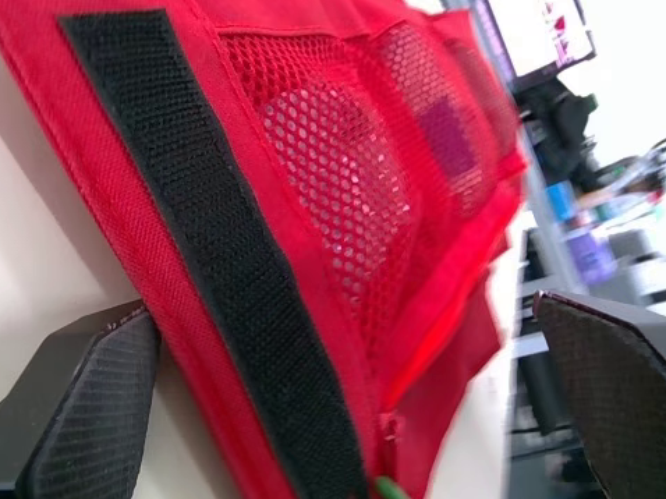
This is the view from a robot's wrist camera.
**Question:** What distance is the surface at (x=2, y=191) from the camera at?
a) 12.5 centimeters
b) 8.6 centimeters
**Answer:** b

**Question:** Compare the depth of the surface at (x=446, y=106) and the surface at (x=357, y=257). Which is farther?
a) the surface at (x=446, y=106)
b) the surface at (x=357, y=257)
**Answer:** a

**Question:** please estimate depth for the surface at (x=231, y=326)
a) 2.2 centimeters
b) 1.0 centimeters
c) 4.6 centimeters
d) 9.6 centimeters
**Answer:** d

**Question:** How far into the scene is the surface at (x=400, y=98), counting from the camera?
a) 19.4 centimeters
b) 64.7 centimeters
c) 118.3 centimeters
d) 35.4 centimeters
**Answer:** a

